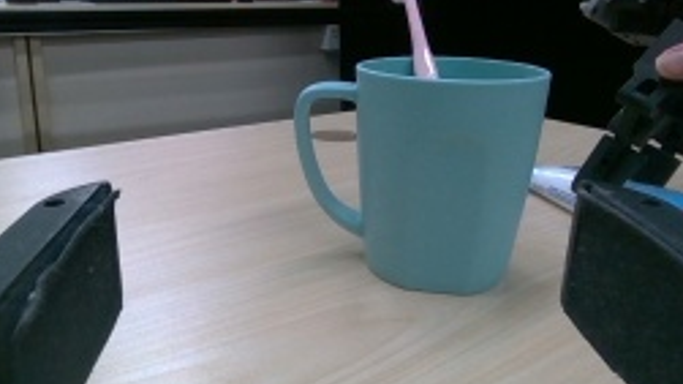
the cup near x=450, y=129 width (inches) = 4.2
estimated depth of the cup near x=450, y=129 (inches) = 9.5
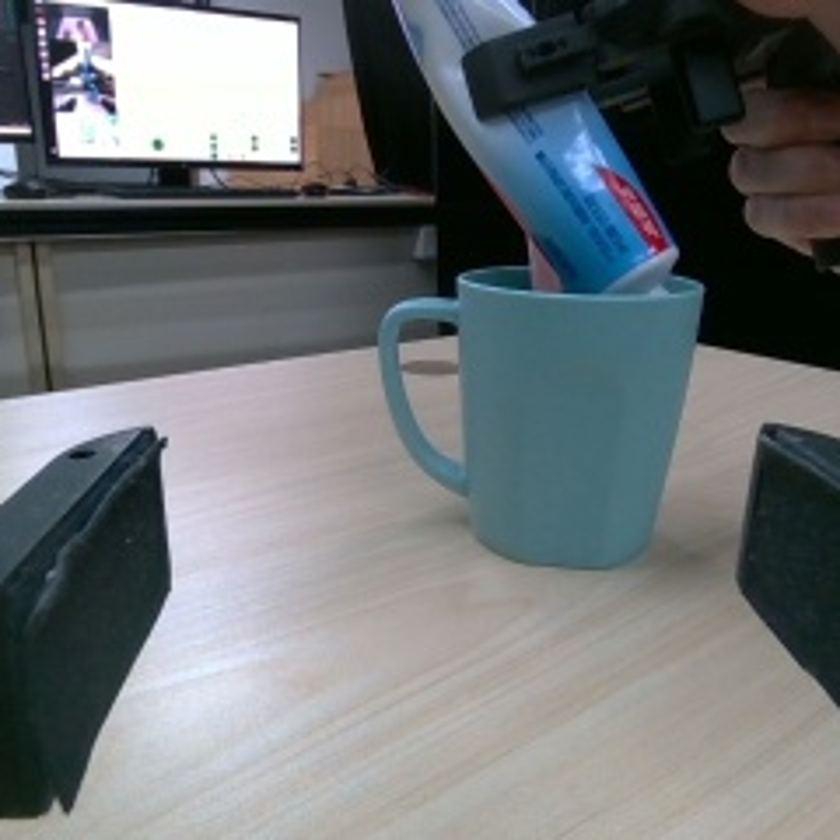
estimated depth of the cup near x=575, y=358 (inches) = 9.7
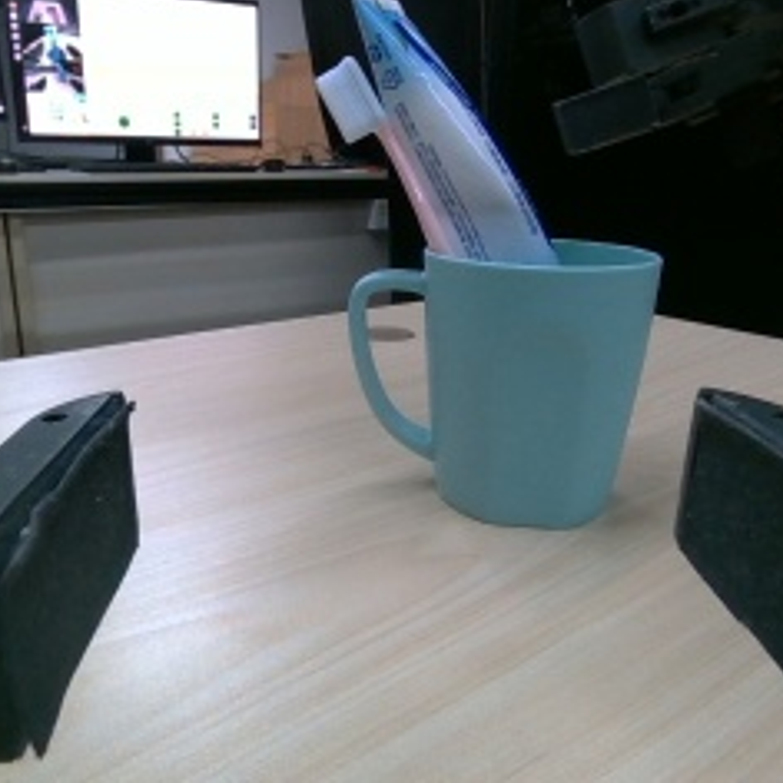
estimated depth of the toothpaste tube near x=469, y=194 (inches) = 10.4
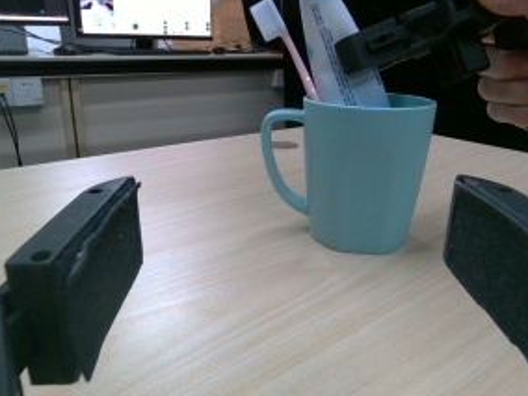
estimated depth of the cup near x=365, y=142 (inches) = 9.6
